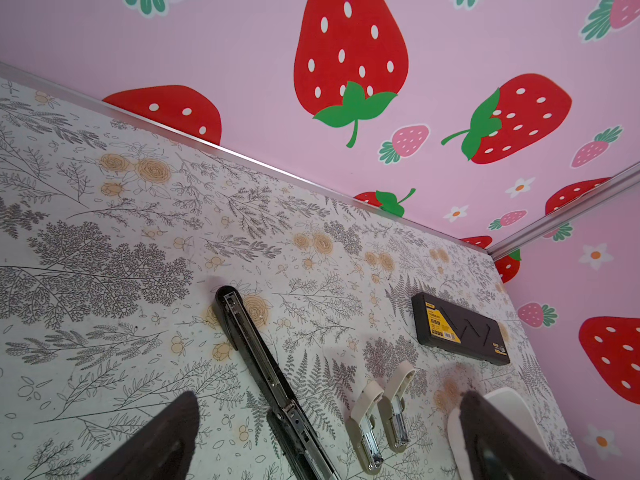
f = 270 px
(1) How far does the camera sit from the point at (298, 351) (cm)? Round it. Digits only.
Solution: 35
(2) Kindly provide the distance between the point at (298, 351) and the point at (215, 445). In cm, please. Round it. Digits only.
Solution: 13
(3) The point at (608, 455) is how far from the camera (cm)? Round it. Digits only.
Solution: 55
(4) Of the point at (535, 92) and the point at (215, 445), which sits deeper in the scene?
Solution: point at (535, 92)
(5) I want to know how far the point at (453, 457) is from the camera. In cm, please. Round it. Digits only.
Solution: 38
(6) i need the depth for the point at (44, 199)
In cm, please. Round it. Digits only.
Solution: 29
